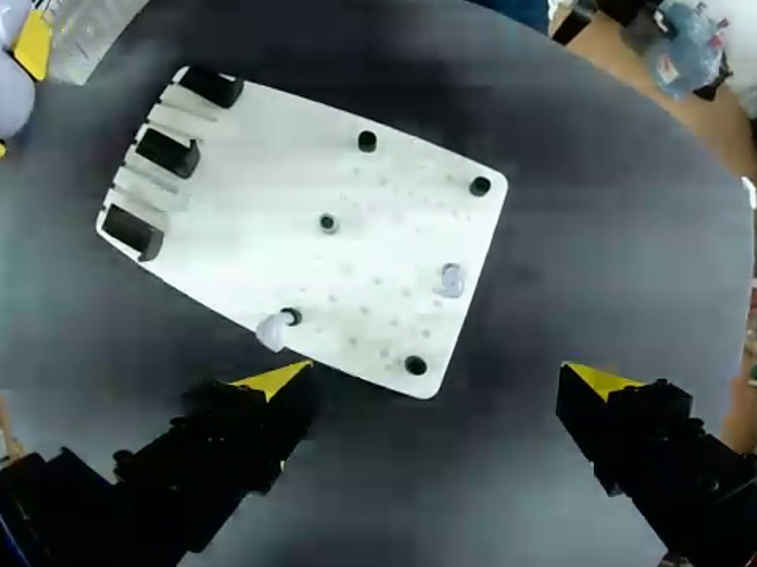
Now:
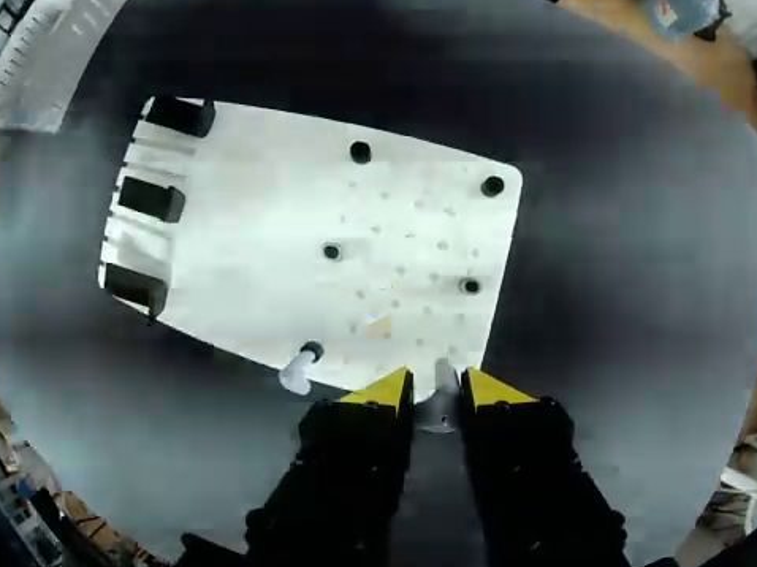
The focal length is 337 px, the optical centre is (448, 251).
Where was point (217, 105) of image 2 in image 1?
[245, 83]
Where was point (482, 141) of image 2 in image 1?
[477, 149]
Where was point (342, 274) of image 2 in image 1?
[332, 247]
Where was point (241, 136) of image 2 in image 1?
[262, 113]
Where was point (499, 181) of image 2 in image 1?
[486, 182]
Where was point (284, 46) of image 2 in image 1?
[313, 42]
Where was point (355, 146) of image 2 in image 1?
[363, 135]
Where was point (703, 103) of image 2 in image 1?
[689, 146]
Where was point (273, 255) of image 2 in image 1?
[271, 221]
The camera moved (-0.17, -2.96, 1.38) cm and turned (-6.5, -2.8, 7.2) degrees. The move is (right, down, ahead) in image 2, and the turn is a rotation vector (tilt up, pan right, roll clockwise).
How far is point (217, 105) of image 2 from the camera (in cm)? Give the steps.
In image 1: (245, 83)
Lens distortion: too large to triangulate
Estimated depth ≈ 17.5 cm
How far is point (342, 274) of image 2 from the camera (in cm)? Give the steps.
In image 1: (332, 247)
Lens distortion: small
Without the rotation = (332, 247) rotated by (6.5, 2.8, -7.2) degrees = (348, 222)
Disparity in y = 222 - 274 = -52 px
Pixels from centre = 222 - 251 = -29 px
Depth = (focal length × move down - pixels from centre × move ahead) / disparity = (337 × (-2.96) - (-29) × 1.38) / (-52) = (-997.52 - (-40.02)) / (-52) = -957.5 / (-52) = 18.4 cm
